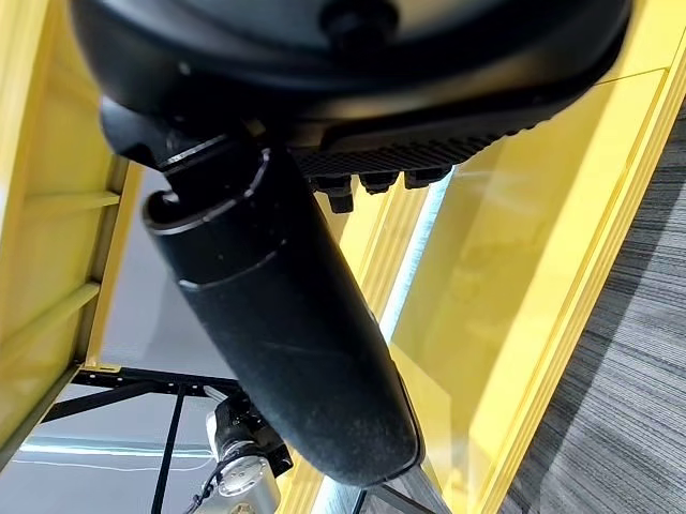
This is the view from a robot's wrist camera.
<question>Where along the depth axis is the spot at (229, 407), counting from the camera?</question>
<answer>44.6 centimetres</answer>
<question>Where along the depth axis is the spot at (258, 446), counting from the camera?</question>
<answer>40.2 centimetres</answer>
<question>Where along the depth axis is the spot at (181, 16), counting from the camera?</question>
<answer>4.2 centimetres</answer>
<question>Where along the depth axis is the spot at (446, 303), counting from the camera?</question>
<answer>71.0 centimetres</answer>
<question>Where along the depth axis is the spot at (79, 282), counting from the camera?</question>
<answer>55.8 centimetres</answer>
